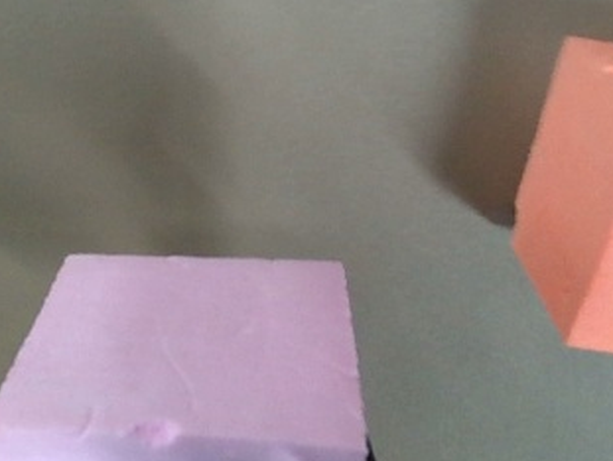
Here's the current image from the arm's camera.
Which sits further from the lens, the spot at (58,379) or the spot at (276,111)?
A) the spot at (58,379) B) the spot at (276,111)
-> B
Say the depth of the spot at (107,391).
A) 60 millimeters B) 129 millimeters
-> B
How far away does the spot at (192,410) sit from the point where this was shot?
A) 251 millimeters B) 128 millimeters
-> B
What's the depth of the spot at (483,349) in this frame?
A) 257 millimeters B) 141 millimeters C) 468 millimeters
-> A
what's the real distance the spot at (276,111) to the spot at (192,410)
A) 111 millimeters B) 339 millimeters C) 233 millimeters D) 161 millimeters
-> A
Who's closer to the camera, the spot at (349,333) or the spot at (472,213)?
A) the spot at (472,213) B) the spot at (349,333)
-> B
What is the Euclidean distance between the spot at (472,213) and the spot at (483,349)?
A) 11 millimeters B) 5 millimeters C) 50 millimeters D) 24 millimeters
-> C
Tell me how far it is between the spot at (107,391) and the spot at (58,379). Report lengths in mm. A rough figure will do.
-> 9 millimeters.
